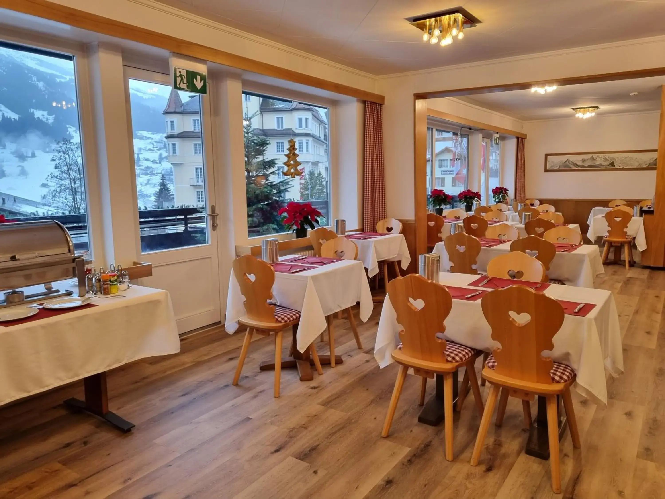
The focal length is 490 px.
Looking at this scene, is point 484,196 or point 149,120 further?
point 484,196

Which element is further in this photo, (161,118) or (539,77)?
(539,77)

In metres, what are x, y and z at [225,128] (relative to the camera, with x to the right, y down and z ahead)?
(-0.93, -1.05, 4.29)

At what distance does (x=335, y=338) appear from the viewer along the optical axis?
165 inches

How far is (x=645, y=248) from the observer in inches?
278

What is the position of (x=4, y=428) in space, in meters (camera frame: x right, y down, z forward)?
(-1.78, 0.97, 2.68)

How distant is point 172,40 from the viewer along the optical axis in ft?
11.8

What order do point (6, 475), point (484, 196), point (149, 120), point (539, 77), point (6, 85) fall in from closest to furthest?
1. point (6, 475)
2. point (6, 85)
3. point (149, 120)
4. point (539, 77)
5. point (484, 196)

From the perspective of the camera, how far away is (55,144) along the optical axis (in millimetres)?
3309

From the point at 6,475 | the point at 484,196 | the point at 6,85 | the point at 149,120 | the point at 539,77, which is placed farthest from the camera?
the point at 484,196

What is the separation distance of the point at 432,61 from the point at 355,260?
2.79 m

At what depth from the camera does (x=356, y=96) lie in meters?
5.58

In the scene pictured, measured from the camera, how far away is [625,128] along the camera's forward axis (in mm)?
10109

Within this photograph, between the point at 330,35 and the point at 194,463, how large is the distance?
11.7ft

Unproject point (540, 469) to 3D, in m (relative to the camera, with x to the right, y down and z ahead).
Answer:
(0.95, 1.00, 2.25)

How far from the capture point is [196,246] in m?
4.27

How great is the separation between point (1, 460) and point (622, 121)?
11.4 meters

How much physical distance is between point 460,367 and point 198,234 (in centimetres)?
270

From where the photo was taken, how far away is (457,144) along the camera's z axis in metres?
9.13

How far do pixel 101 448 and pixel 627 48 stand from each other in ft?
17.4

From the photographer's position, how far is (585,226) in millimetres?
10656

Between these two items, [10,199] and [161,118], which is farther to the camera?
[161,118]

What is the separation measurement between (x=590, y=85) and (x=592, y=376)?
6.16 meters
